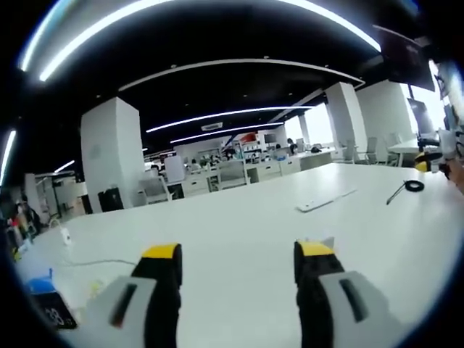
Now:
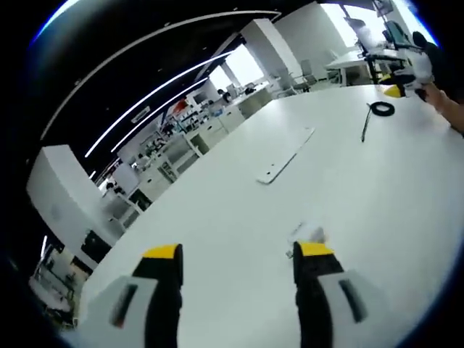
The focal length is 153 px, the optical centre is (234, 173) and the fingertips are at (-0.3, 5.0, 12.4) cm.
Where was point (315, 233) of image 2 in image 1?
[325, 240]
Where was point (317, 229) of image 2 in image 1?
[329, 238]
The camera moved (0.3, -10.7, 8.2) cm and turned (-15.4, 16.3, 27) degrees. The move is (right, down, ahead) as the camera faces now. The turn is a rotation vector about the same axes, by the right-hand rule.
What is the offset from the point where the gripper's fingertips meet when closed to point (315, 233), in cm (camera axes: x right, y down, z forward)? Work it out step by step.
Same point in image 1: (325, 240)
Lens distortion: too large to triangulate
Depth ≈ 18.6 cm
Right of the camera ≈ 11.8 cm
Down from the camera ≈ 8.7 cm
From the fingertips = (right, down, depth) − fingertips = (11.8, 8.7, 18.6) − (-0.3, 5.0, 12.4) = (12.1, 3.7, 6.2) cm
Between the fingers? no
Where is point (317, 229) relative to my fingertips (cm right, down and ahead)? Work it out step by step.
Same point in image 1: (329, 238)
Lens distortion: too large to triangulate
Depth ≈ 18.6 cm
Right of the camera ≈ 12.0 cm
Down from the camera ≈ 8.1 cm
From the fingertips = (right, down, depth) − fingertips = (12.0, 8.1, 18.6) − (-0.3, 5.0, 12.4) = (12.3, 3.1, 6.2) cm
Between the fingers? no
